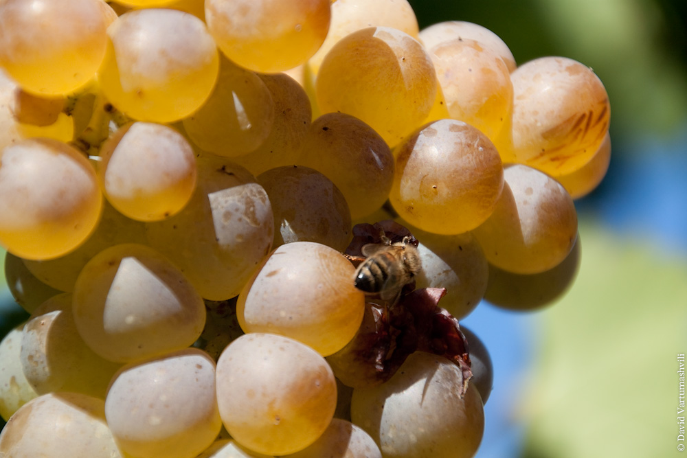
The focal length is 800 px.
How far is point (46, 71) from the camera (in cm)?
11.7
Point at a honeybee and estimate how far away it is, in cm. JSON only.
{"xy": [387, 268], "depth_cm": 12.8}
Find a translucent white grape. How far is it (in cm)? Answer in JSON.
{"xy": [218, 230], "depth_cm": 12.5}
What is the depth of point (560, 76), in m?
0.16
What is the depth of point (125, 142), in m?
0.12
